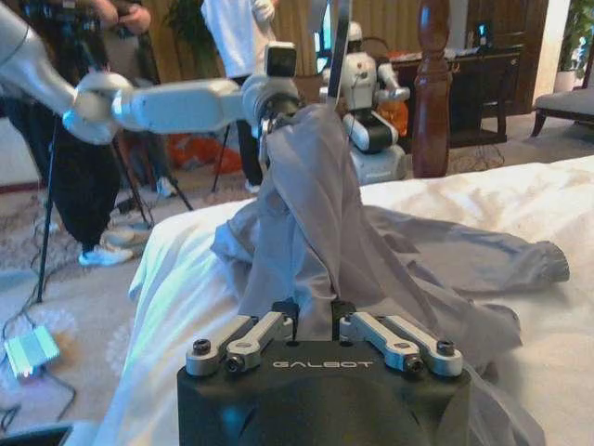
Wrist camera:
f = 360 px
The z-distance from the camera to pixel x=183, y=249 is 65 cm.
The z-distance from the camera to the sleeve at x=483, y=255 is 49 cm.
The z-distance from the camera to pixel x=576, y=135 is 342 cm.
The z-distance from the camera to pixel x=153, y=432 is 36 cm.
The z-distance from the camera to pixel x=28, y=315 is 158 cm.
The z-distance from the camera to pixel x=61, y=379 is 121 cm.
